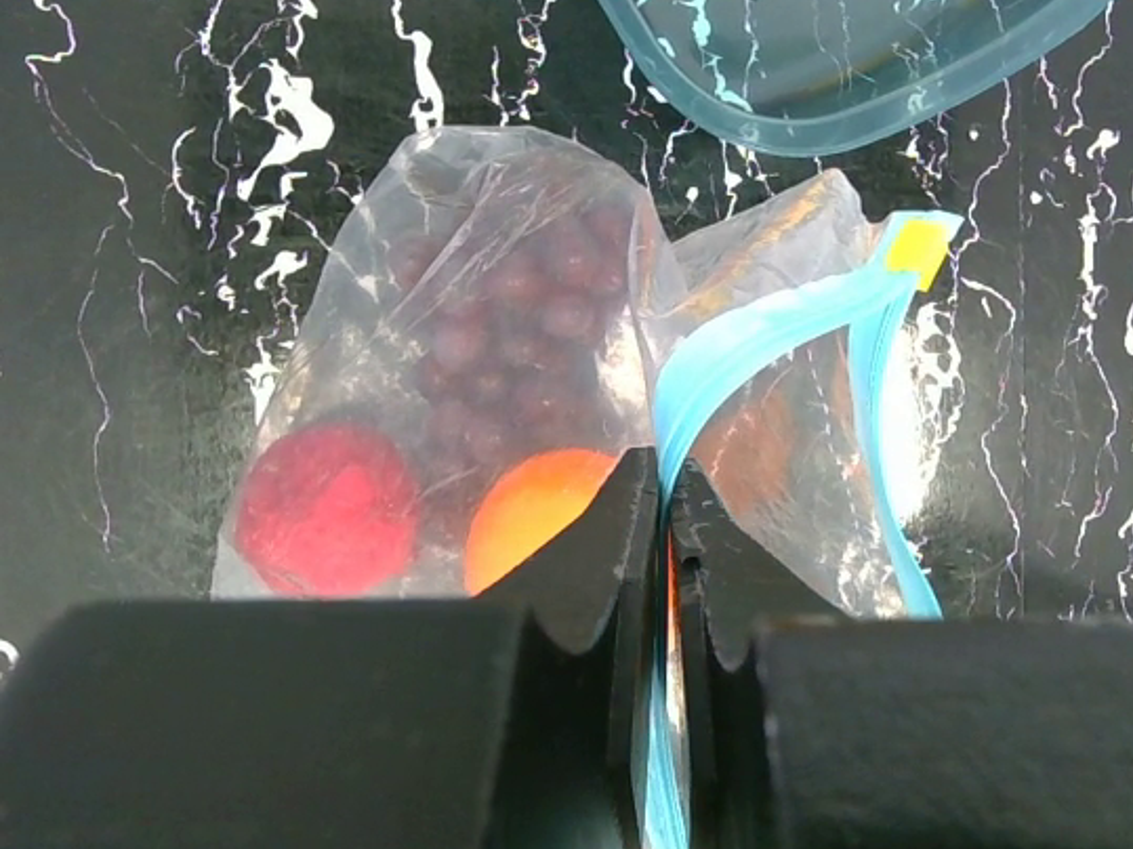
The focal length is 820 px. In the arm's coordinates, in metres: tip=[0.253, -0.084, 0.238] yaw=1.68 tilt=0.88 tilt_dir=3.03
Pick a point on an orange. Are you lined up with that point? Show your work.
Orange: at (553, 486)
Where the gripper would land, going straight down: (545, 400)
Error right in the image: about -0.003 m
Error up in the image: about -0.027 m
Image right, in the arm's axes = (cos(yaw), sin(yaw)) = (cos(1.68), sin(1.68)) = (-0.109, 0.994)
Image up, in the arm's axes = (-sin(yaw), cos(yaw)) = (-0.994, -0.109)
Move = error right * image right + error up * image up = -0.003 * (-0.109, 0.994) + (-0.027) * (-0.994, -0.109) = (0.027, 0.000) m
Goal = tip + move = (0.253, -0.084) + (0.027, 0.000) = (0.280, -0.084) m
Distance to move = sqrt(0.027^2 + 0.000^2) = 0.027 m
Lined up (within 0.02 m)? 0.027 >= 0.02, so no
